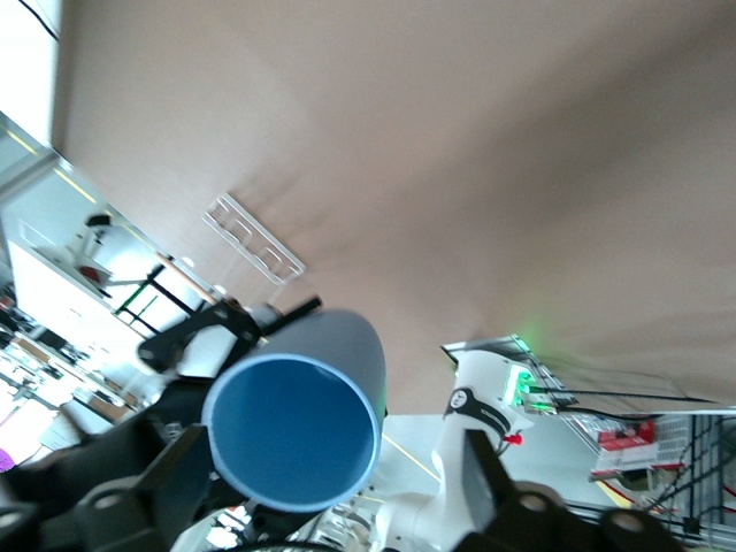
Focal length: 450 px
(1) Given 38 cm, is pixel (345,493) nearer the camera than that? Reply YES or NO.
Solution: YES
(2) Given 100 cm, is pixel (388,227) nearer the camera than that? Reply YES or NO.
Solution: YES
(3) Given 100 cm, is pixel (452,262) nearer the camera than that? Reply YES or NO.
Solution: YES
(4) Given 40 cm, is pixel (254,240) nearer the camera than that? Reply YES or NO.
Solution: NO
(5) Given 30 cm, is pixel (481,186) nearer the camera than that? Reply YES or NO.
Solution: NO
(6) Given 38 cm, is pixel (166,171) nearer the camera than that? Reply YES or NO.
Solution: NO
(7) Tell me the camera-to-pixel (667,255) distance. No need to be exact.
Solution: approximately 56 cm
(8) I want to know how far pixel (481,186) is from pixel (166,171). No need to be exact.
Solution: approximately 68 cm
